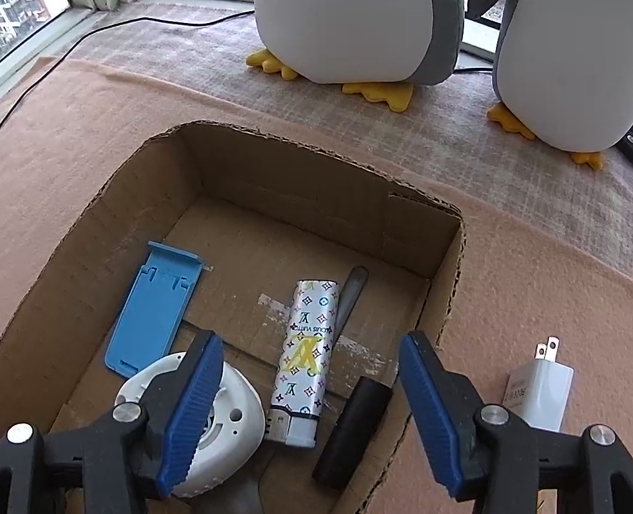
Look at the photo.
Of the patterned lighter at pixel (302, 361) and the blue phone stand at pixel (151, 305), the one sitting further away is the blue phone stand.
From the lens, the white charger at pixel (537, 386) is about 6 in away.
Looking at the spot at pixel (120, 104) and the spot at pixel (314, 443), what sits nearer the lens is the spot at pixel (314, 443).
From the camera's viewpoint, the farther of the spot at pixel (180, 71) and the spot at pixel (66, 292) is the spot at pixel (180, 71).
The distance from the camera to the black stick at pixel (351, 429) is 6 in.
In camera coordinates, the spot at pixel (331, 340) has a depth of 7 in.
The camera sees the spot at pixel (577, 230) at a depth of 9 in.
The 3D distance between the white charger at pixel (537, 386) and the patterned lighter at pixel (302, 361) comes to 4 in.
